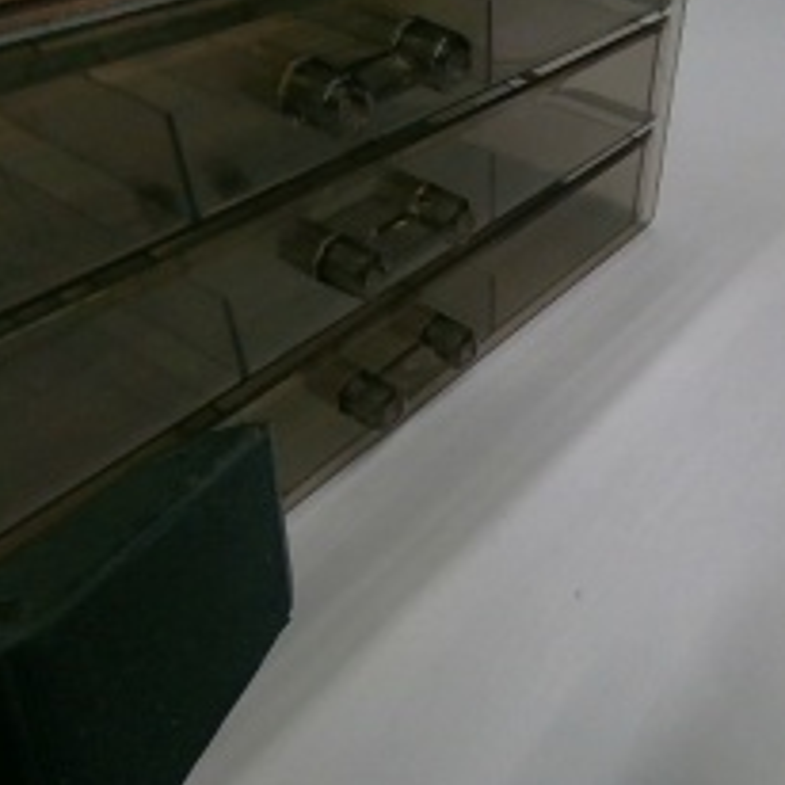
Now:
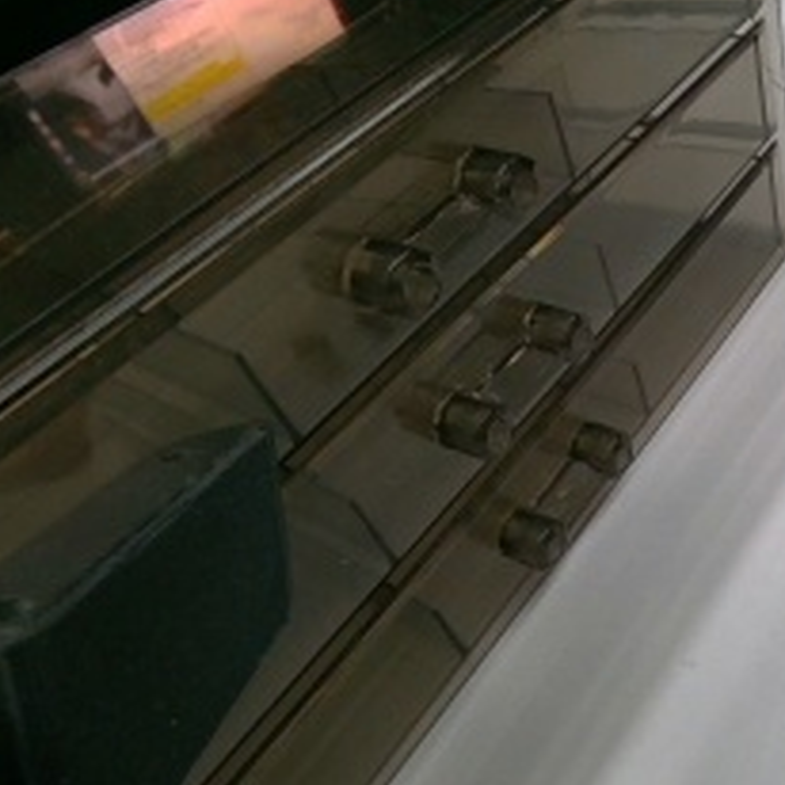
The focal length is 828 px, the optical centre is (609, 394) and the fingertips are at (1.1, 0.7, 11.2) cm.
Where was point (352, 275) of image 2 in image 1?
[289, 83]
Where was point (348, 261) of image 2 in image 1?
[287, 70]
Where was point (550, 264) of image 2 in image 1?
[441, 157]
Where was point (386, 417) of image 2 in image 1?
[269, 239]
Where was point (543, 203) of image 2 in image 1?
[445, 101]
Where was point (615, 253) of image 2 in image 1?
[503, 166]
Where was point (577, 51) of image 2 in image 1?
out of view
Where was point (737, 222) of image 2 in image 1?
[597, 193]
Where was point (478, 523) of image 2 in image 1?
[318, 376]
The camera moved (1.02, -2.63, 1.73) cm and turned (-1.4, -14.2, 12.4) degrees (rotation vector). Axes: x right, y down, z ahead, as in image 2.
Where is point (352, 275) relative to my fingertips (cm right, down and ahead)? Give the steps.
In image 1: (289, 83)
Lens distortion: small
Without the rotation = (289, 83) rotated by (1.4, 14.2, -12.4) degrees = (449, 133)
Shift in y = 133 − 275 = -142 px
Pixels from centre = 133 − 394 = -261 px
Depth = (focal length × move down − pixels from centre × move ahead) / shift = (828 × (-2.63) − (-261) × 1.73) / (-142) = (-2177.64 − (-451.53)) / (-142) = -1726.11 / (-142) = 12.2 cm
Right of the camera = (x − centre x) × depth / focal length = (352 − 609) × 12.2 / 828 = -3.8 cm
Down from the camera = (y − centre y) × depth / focal length = (275 − 394) × 12.2 / 828 = -1.8 cm
From the fingertips = (right, down, depth) − fingertips = (-3.8, -1.8, 12.2) − (1.1, 0.7, 11.2) = (-4.9, -2.5, 1.0) cm
Between the fingers? no
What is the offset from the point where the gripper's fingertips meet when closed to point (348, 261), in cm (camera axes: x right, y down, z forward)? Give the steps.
In image 1: (287, 70)
Lens distortion: small
Without the rotation = (287, 70) rotated by (1.4, 14.2, -12.4) degrees = (445, 121)
Shift in y = 121 − 261 = -140 px
Pixels from centre = 121 − 394 = -273 px
Depth = (focal length × move down − pixels from centre × move ahead) / shift = (828 × (-2.63) − (-273) × 1.73) / (-140) = (-2177.64 − (-472.29)) / (-140) = -1705.35 / (-140) = 12.2 cm
Right of the camera = (x − centre x) × depth / focal length = (348 − 609) × 12.2 / 828 = -3.8 cm
Down from the camera = (y − centre y) × depth / focal length = (261 − 394) × 12.2 / 828 = -2.0 cm
From the fingertips = (right, down, depth) − fingertips = (-3.8, -2.0, 12.2) − (1.1, 0.7, 11.2) = (-4.9, -2.7, 1.0) cm
Between the fingers? no
